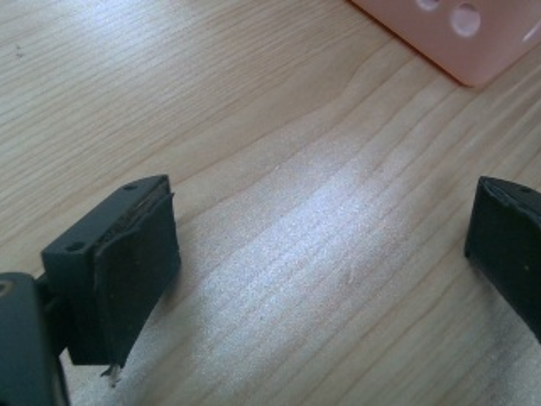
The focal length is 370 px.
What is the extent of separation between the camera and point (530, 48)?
0.415 feet

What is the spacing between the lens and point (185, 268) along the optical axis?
10.3 cm

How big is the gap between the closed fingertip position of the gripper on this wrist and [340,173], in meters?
0.012

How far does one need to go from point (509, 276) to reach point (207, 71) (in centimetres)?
11.2

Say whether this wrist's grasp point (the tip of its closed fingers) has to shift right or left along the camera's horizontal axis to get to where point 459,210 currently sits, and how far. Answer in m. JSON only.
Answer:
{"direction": "right", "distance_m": 0.038}

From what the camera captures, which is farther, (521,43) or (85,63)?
(85,63)

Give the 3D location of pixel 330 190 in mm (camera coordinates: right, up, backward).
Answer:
(18, 4, -111)

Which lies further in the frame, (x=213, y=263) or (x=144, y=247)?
(x=213, y=263)

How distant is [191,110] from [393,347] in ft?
0.311

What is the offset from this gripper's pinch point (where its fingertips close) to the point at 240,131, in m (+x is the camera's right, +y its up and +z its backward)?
(-0.028, 0.025, -0.010)

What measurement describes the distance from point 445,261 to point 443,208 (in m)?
0.016

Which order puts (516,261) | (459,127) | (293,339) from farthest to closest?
1. (459,127)
2. (293,339)
3. (516,261)

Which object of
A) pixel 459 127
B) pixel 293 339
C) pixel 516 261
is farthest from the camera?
pixel 459 127

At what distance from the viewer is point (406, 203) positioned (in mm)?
108

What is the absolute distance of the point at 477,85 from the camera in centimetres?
12.1

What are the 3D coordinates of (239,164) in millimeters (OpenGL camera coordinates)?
(-9, 12, -115)

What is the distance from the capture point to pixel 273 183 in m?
0.112

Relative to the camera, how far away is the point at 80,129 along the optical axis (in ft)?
0.403

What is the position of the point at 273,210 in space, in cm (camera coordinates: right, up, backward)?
(0.1, -0.2, -10.9)

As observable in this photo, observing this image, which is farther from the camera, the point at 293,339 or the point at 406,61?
the point at 406,61

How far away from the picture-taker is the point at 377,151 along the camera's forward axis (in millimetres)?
116

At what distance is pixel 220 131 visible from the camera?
0.121 m

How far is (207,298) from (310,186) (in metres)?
0.044

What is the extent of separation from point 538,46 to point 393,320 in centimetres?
12.1

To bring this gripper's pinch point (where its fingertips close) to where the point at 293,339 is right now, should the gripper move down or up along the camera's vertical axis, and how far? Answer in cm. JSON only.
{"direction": "down", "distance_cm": 3.3}

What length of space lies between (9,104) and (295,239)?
0.105 m

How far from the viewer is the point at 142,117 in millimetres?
124
